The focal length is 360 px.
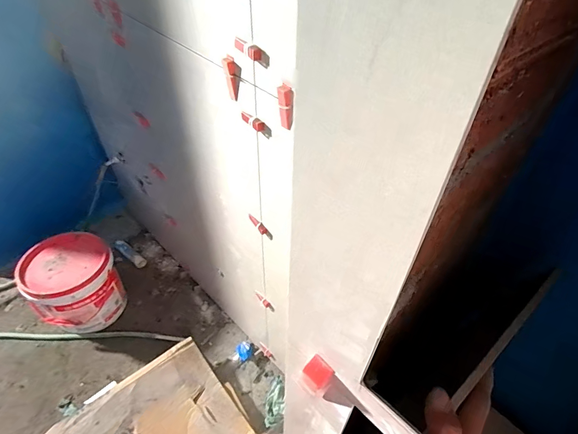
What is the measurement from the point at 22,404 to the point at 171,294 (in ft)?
2.056

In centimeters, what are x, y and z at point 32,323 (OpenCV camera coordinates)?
(-104.5, 44.0, 159.2)

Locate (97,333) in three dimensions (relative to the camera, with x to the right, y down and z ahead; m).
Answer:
(-0.807, 0.497, 1.621)

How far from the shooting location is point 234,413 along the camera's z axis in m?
1.346

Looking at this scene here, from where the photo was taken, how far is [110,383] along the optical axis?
56.91 inches

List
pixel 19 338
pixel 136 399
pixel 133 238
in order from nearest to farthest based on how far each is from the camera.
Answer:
pixel 136 399
pixel 19 338
pixel 133 238

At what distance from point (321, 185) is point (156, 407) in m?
1.442

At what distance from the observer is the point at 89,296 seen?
4.860 feet

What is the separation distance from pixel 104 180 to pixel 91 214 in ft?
0.578

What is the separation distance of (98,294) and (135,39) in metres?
0.971

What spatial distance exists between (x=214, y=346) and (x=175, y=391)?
24.3 centimetres

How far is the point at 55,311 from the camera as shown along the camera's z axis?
4.832ft

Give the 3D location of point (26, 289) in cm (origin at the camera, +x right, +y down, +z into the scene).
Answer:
(-93.3, 25.8, 138.6)

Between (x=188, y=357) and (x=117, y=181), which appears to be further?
(x=117, y=181)

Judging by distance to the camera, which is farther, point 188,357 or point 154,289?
point 154,289

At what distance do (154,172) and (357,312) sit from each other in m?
1.669

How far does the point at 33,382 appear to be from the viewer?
57.31 inches

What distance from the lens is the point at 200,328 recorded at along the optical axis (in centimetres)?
163.1

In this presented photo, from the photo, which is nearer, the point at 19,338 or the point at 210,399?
the point at 210,399

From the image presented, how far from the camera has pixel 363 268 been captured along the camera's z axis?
18.8 centimetres

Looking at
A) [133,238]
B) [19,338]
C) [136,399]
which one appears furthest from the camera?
[133,238]

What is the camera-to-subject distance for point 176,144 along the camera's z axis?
1711 millimetres

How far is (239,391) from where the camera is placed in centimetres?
148.0
